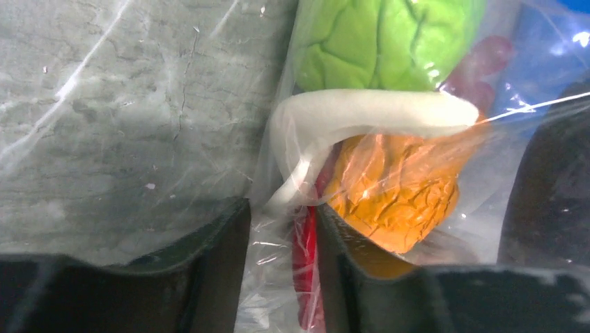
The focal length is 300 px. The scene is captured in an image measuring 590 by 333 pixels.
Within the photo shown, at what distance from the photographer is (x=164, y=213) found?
0.454 feet

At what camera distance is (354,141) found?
0.445 feet

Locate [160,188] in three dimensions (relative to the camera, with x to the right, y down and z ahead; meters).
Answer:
(-0.060, 0.010, 0.133)

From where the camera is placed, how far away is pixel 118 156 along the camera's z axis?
0.389ft

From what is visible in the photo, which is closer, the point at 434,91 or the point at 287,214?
the point at 434,91

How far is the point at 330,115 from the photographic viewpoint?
0.123m

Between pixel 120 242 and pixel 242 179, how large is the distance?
2.41 inches

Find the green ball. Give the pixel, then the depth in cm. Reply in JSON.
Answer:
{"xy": [376, 42], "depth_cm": 11.6}

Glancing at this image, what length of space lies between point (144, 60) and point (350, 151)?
91mm

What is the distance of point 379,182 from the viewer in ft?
0.466

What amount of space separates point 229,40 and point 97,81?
0.171ft

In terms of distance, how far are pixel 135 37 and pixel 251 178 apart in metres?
0.081

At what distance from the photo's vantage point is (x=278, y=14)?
13.2 cm

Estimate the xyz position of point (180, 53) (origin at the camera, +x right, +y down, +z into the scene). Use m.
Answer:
(-0.045, -0.044, 0.117)

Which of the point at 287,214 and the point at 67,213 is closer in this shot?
the point at 67,213

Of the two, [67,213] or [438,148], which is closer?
[67,213]

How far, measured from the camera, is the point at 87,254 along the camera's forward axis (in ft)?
0.414

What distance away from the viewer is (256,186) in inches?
6.34
